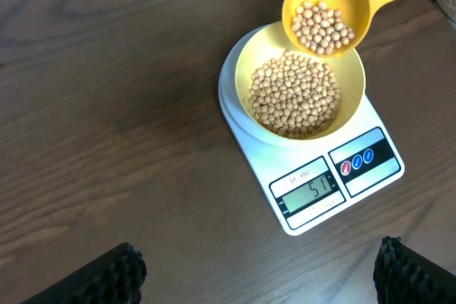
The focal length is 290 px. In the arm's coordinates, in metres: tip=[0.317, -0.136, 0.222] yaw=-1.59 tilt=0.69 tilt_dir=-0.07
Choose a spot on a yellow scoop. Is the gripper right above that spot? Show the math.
Yellow scoop: pixel (359, 5)
Spot straight below the gripper: (250, 236)
Offset right in the picture ≈ 0.073 m
Offset up in the picture ≈ 0.161 m
Picture right, in the arm's axes = (cos(yaw), sin(yaw)) = (cos(-1.59), sin(-1.59)) = (-0.019, -1.000)
Picture up, in the arm's axes = (-sin(yaw), cos(yaw)) = (1.000, -0.019)
Move = offset right × picture right + offset up × picture up = 0.073 × (-0.019, -1.000) + 0.161 × (1.000, -0.019) = (0.160, -0.076) m
New position = tip + move = (0.317, -0.136) + (0.160, -0.076) = (0.477, -0.212) m
Distance to move = √(0.160² + (-0.076)²) = 0.177 m
Lined up (within 0.02 m)? 0.177 ≥ 0.02, so no
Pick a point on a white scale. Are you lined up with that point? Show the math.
White scale: pixel (315, 179)
Spot straight below the gripper: (250, 236)
Offset right in the picture ≈ 0.069 m
Offset up in the picture ≈ 0.059 m
Picture right, in the arm's axes = (cos(yaw), sin(yaw)) = (cos(-1.59), sin(-1.59)) = (-0.019, -1.000)
Picture up, in the arm's axes = (-sin(yaw), cos(yaw)) = (1.000, -0.019)
Move = offset right × picture right + offset up × picture up = 0.069 × (-0.019, -1.000) + 0.059 × (1.000, -0.019) = (0.058, -0.070) m
New position = tip + move = (0.317, -0.136) + (0.058, -0.070) = (0.375, -0.206) m
Distance to move = √(0.058² + (-0.070)²) = 0.091 m
Lined up (within 0.02 m)? 0.091 ≥ 0.02, so no
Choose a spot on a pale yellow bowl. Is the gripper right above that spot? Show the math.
Pale yellow bowl: pixel (269, 42)
Spot straight below the gripper: (250, 236)
Offset right in the picture ≈ 0.015 m
Offset up in the picture ≈ 0.186 m
Picture right, in the arm's axes = (cos(yaw), sin(yaw)) = (cos(-1.59), sin(-1.59)) = (-0.019, -1.000)
Picture up, in the arm's axes = (-sin(yaw), cos(yaw)) = (1.000, -0.019)
Move = offset right × picture right + offset up × picture up = 0.015 × (-0.019, -1.000) + 0.186 × (1.000, -0.019) = (0.186, -0.019) m
New position = tip + move = (0.317, -0.136) + (0.186, -0.019) = (0.503, -0.155) m
Distance to move = √(0.186² + (-0.019)²) = 0.187 m
Lined up (within 0.02 m)? 0.187 ≥ 0.02, so no
